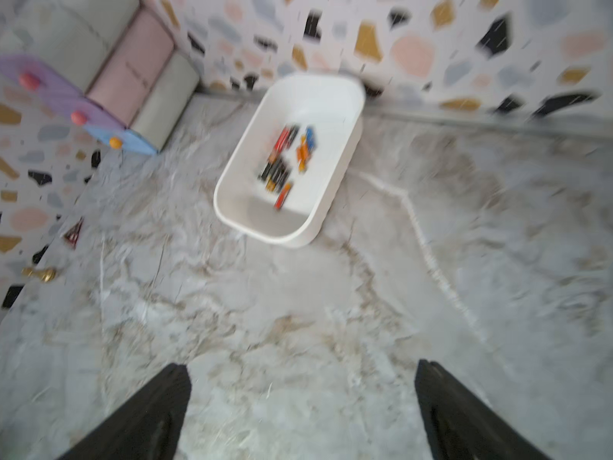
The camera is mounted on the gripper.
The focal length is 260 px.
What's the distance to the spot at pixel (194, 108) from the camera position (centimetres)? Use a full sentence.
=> From the lens, the spot at pixel (194, 108) is about 57.6 centimetres away.
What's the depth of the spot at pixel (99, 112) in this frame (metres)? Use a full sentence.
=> Relative to the camera, the spot at pixel (99, 112) sits at a depth of 0.439 metres.
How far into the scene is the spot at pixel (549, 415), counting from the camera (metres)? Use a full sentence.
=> Relative to the camera, the spot at pixel (549, 415) sits at a depth of 0.235 metres.
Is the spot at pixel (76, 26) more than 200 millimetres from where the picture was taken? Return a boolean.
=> true
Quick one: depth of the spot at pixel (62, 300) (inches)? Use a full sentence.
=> Looking through the camera, the spot at pixel (62, 300) is about 19.9 inches away.
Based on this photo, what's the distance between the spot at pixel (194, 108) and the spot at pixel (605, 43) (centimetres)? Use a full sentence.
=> The estimated distance from the spot at pixel (605, 43) to the spot at pixel (194, 108) is 64.0 centimetres.
